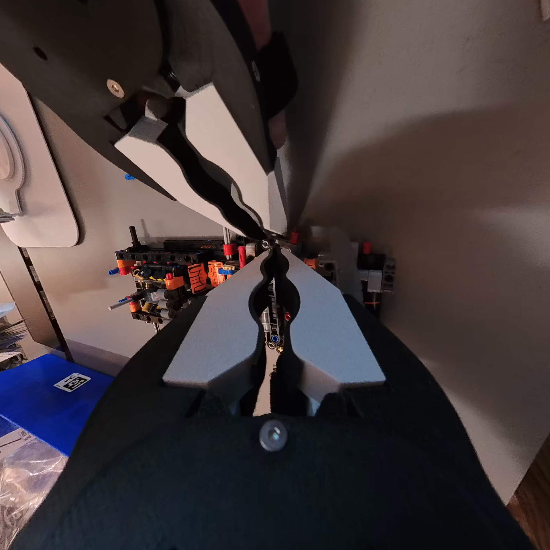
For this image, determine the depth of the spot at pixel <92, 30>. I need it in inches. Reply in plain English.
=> The z-distance from the camera to the spot at pixel <92, 30> is 2.7 in.
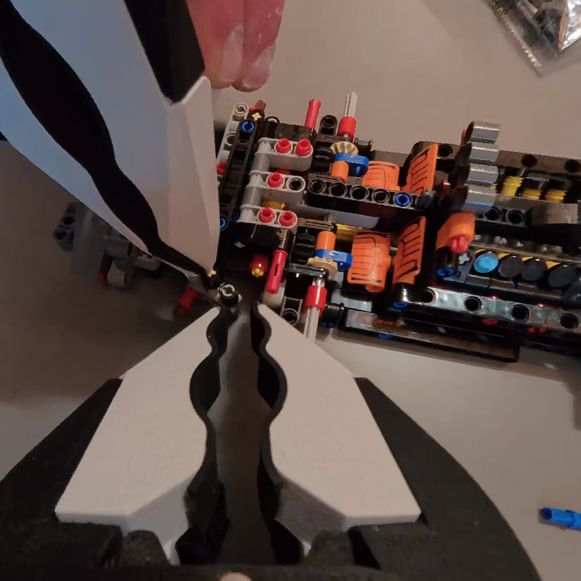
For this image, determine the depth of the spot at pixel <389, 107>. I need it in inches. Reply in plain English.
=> The z-distance from the camera to the spot at pixel <389, 107> is 8.6 in.
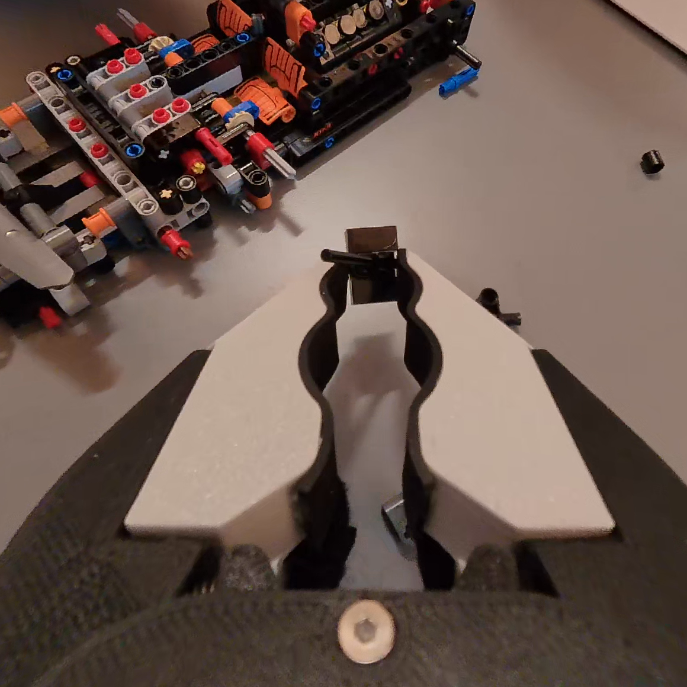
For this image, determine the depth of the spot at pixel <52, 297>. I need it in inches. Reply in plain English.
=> The z-distance from the camera to the spot at pixel <52, 297> is 7.3 in.
